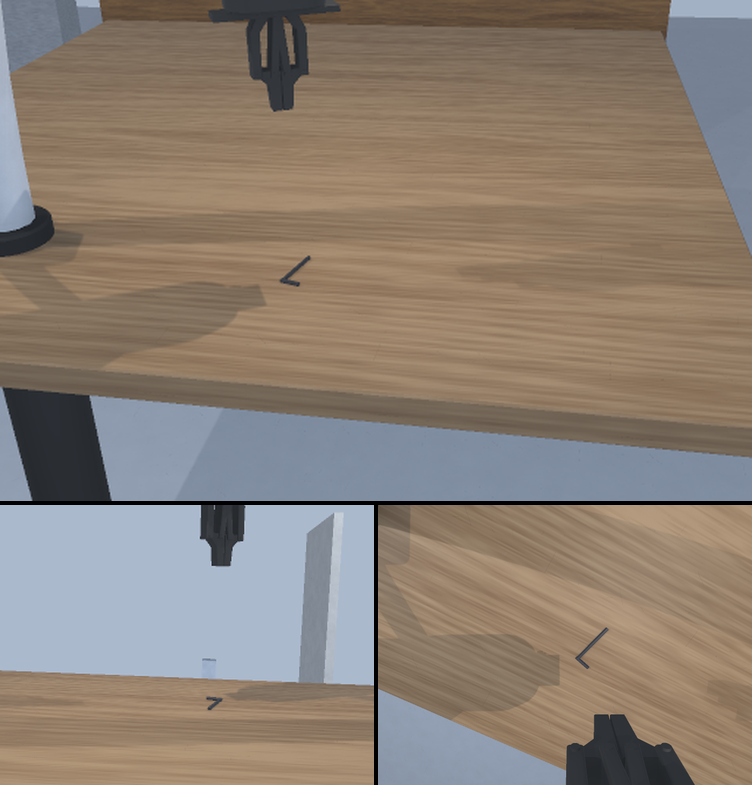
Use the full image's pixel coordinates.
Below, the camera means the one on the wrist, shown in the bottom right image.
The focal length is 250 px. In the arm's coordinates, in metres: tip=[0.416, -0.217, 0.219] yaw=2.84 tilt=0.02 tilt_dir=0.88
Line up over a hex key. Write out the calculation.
Hex key: pixel (589, 647)
Spot straight below the gripper: (589, 647)
Error right in the picture ≈ -0.001 m
Error up in the picture ≈ 0.000 m
Picture right, in the arm's axes = (cos(yaw), sin(yaw)) = (cos(2.84), sin(2.84)) = (-0.955, 0.297)
Picture up, in the arm's axes = (-sin(yaw), cos(yaw)) = (-0.297, -0.955)
Move = error right × picture right + error up × picture up = -0.001 × (-0.955, 0.297) + 0.000 × (-0.297, -0.955) = (0.001, 0.000) m
Target = tip + move = (0.416, -0.217) + (0.001, 0.000) = (0.417, -0.217) m
Length of the move = √(0.001² + 0.000²) = 0.001 m
Lined up before moving (within 0.02 m)? 0.001 < 0.02, so yes
